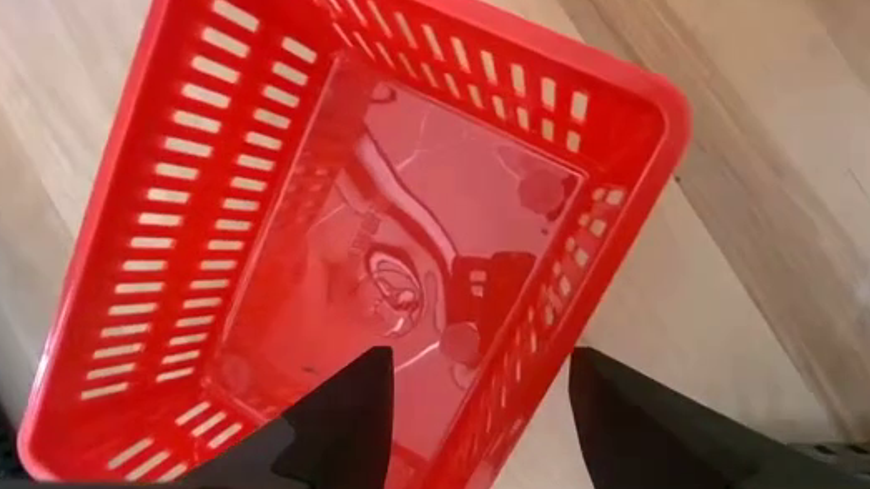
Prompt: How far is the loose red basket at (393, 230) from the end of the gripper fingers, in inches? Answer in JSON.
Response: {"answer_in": 3.1}

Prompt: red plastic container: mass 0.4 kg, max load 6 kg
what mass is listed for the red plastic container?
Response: its listed mass is 0.4 kg.

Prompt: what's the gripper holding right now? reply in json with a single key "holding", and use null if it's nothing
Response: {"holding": null}

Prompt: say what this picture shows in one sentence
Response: it's a view from above of an empty red slotted plastic basket on a wooden surface, with two black gripper fingers in front of it.

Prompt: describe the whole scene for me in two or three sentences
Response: a red plastic basket with slotted sides sits at an angle on a light wooden surface, and there's nothing inside it. two dark gripper fingers reach in from the bottom of the view, spread apart. a bit of something dark shows at the lower right edge.

